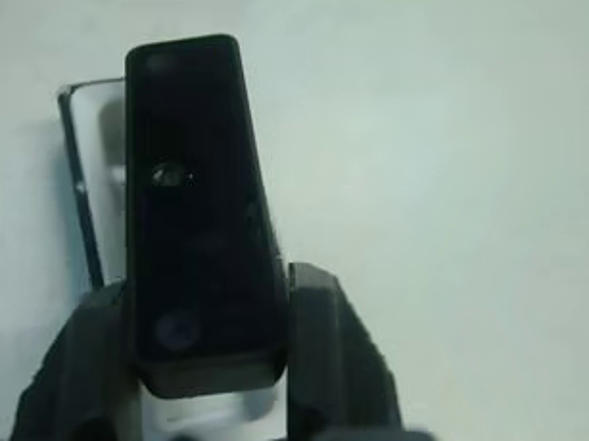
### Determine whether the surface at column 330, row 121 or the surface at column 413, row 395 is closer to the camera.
the surface at column 413, row 395

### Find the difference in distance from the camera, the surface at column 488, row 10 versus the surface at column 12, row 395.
3.7 inches

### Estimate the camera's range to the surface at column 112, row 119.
6.1 inches

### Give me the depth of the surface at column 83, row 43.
7.5 inches

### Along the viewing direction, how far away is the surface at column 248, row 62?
7.9 inches

